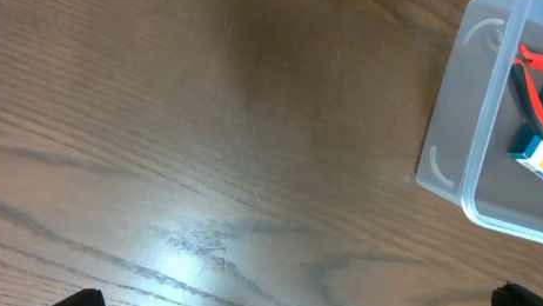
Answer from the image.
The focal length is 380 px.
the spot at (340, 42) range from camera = 30 cm
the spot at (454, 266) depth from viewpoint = 32 cm
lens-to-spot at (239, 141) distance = 30 cm
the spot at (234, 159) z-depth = 30 cm
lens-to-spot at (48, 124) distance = 29 cm
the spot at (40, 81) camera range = 29 cm
